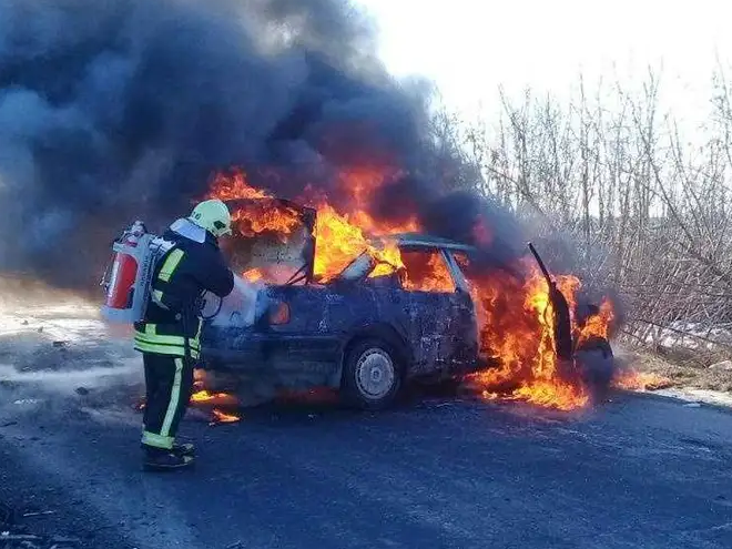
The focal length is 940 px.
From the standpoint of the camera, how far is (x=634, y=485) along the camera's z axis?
18.2ft

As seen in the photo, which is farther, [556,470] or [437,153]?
[437,153]

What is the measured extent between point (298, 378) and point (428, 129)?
4437 millimetres

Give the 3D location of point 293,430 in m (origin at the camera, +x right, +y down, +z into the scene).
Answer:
(-0.55, 1.20, 7.17)

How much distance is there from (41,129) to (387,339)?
14.1ft

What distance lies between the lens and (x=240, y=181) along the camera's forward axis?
983 cm

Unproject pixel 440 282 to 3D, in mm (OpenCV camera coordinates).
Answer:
(694, 72, 8639)

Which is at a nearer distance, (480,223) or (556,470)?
(556,470)

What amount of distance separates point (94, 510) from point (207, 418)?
2.54m

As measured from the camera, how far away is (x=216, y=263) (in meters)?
6.36

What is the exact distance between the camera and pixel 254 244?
8116 mm

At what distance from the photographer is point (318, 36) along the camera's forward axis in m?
11.5

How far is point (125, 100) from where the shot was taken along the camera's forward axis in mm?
10071

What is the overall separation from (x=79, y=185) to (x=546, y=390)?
5201mm

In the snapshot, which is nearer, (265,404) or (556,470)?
(556,470)

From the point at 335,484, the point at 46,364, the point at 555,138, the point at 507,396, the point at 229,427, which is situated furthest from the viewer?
the point at 555,138

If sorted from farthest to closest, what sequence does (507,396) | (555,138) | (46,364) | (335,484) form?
(555,138), (46,364), (507,396), (335,484)

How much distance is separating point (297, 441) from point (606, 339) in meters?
4.13

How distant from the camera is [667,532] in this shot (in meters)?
4.63

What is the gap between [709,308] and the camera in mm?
11223

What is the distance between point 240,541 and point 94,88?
263 inches

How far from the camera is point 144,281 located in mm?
6346

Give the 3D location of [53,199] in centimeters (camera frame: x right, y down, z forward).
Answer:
(-323, -78, 980)
